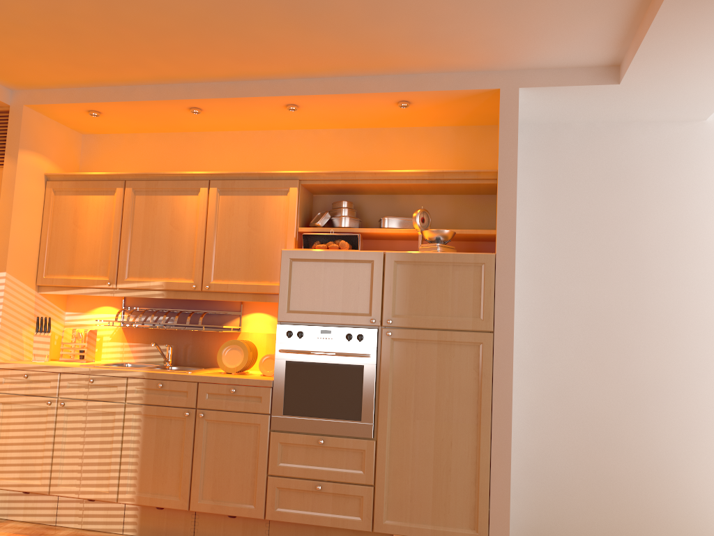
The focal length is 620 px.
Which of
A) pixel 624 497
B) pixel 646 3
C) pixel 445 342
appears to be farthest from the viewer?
pixel 624 497

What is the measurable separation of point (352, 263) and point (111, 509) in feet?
6.73

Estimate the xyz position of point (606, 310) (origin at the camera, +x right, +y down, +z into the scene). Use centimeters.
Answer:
(149, 26, 370)

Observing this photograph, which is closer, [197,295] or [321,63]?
[321,63]

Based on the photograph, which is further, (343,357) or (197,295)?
(197,295)

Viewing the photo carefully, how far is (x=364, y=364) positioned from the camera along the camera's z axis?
3359 millimetres

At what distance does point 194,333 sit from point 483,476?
214 centimetres

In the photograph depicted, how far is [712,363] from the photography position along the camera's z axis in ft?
11.6

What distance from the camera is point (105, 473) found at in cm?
361

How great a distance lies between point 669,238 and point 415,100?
1710 millimetres

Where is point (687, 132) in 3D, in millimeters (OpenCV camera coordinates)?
(1980, -809, 3708)

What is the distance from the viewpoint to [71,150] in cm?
446

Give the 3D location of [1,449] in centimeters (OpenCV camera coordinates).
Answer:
(-216, 110, 377)

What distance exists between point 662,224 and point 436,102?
153cm

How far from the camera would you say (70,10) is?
293 cm

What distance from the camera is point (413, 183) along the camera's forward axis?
12.2 ft

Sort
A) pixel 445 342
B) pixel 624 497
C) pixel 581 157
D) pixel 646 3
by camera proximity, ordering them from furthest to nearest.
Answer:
pixel 581 157, pixel 624 497, pixel 445 342, pixel 646 3

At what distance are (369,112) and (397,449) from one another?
2.01 m

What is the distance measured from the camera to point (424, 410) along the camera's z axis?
10.7 ft

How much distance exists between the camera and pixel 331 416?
3.37m

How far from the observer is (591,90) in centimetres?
333

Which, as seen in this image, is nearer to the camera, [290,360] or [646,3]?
[646,3]

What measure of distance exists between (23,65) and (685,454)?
4431 mm
